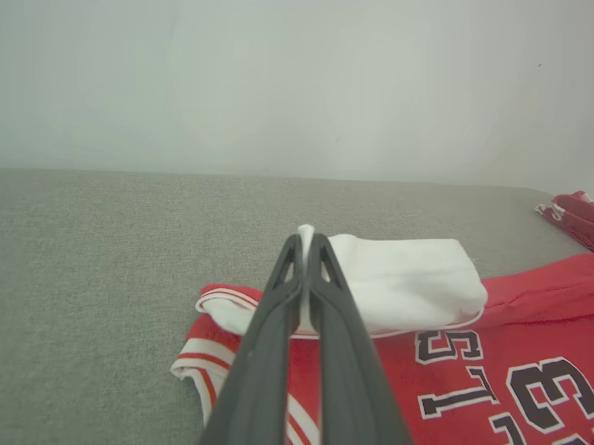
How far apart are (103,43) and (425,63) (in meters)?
0.484

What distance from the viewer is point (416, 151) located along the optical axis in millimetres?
615

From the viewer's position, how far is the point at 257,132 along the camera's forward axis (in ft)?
1.645

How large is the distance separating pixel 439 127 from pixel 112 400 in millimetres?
653

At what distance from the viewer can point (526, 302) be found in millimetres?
256

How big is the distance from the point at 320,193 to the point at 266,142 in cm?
18.9

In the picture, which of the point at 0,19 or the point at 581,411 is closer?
the point at 581,411

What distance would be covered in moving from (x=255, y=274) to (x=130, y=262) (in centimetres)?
9.3

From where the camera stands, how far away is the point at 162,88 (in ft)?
1.389

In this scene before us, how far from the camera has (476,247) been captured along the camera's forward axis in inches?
13.64

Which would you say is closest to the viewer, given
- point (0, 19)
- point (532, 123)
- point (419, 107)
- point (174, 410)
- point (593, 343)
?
point (174, 410)

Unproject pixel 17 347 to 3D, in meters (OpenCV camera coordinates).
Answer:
(-0.155, 0.069, 0.157)

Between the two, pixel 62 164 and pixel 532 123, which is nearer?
pixel 62 164

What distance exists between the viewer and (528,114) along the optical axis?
25.25 inches

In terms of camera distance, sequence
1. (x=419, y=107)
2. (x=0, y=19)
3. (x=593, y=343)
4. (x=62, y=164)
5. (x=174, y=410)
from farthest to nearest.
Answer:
1. (x=419, y=107)
2. (x=62, y=164)
3. (x=0, y=19)
4. (x=593, y=343)
5. (x=174, y=410)

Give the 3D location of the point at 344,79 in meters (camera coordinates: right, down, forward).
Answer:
(0.078, -0.232, 0.492)

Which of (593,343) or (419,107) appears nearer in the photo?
(593,343)

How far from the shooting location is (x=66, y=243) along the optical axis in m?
0.224

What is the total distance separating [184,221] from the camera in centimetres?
27.2

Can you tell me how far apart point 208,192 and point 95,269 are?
0.142 metres

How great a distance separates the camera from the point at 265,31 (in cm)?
42.1

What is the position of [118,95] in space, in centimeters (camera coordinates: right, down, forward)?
(-24.4, -17.4, 41.0)

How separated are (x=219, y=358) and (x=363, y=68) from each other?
0.484 metres
